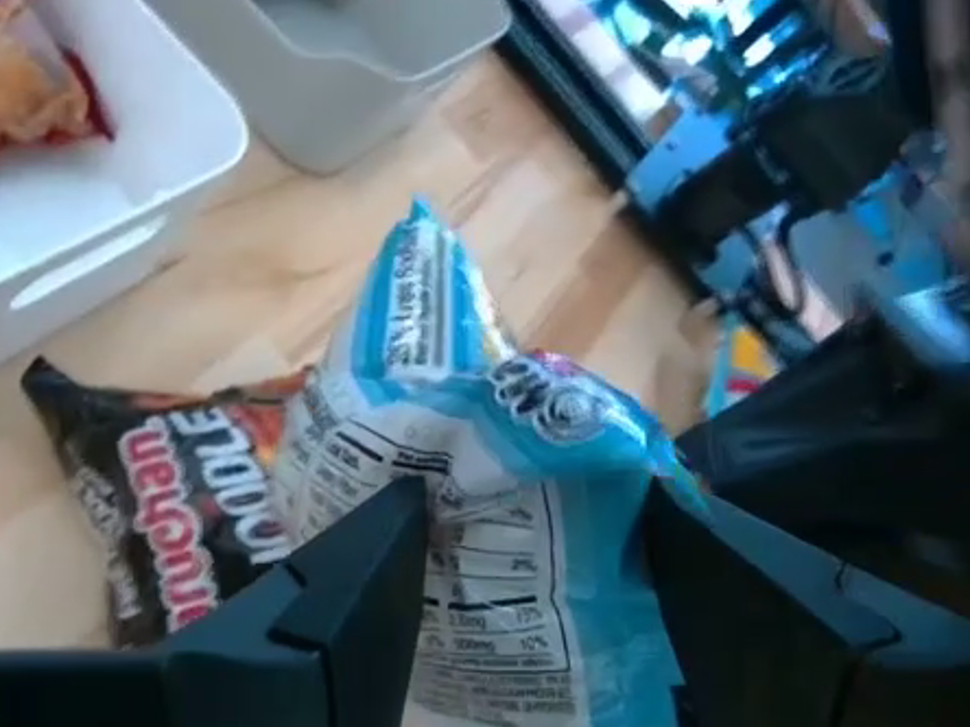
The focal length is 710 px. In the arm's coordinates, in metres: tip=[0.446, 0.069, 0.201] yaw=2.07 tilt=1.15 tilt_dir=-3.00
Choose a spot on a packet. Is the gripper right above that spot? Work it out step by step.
Packet: pixel (545, 673)
Where the gripper would land: (537, 511)
Error right in the image ≈ 0.008 m
Error up in the image ≈ -0.020 m
Image right, in the arm's axes = (cos(yaw), sin(yaw)) = (cos(2.07), sin(2.07)) = (-0.479, 0.878)
Image up, in the arm's axes = (-sin(yaw), cos(yaw)) = (-0.878, -0.479)
Move = error right × image right + error up × image up = 0.008 × (-0.479, 0.878) + (-0.020) × (-0.878, -0.479) = (0.014, 0.017) m
Target = tip + move = (0.446, 0.069) + (0.014, 0.017) = (0.460, 0.086) m
Length of the move = √(0.014² + 0.017²) = 0.022 m
Lined up (within 0.02 m)? 0.022 ≥ 0.02, so no
